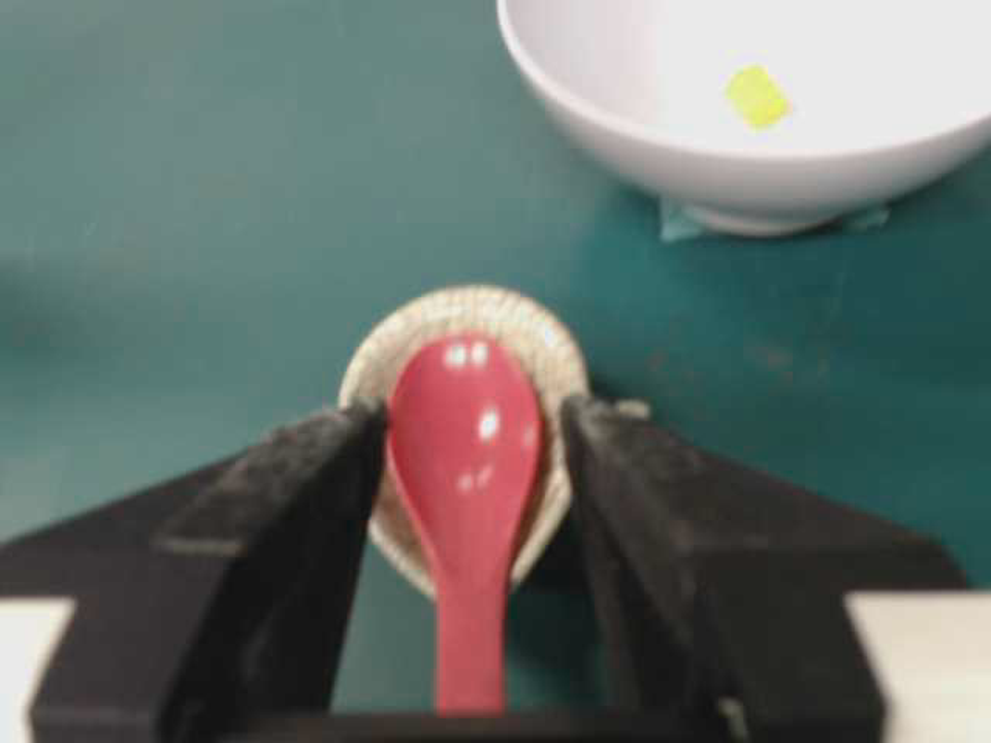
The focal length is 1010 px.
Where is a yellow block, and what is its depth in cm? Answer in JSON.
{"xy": [754, 93], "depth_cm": 30.4}
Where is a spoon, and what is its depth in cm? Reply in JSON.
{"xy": [462, 409], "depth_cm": 24.9}
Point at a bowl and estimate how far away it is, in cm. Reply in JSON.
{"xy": [652, 84], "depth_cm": 31.9}
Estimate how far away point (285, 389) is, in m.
0.292
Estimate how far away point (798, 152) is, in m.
0.224
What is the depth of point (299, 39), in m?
0.408
